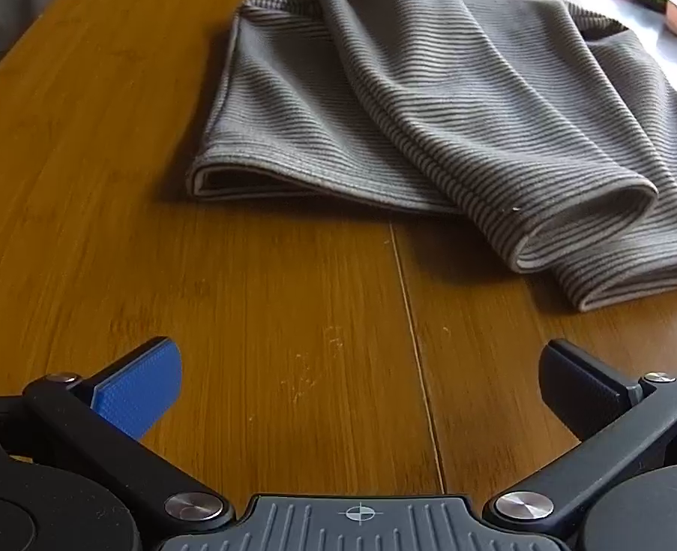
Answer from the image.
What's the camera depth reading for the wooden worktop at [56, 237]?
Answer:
Roughly 23.9 centimetres
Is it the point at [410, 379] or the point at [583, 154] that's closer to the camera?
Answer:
The point at [410, 379]
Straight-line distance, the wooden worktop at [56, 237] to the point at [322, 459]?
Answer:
Roughly 15.8 centimetres
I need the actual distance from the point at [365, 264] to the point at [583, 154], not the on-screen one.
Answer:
Roughly 12.9 centimetres
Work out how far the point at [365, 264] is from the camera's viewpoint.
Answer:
Roughly 24.0 centimetres
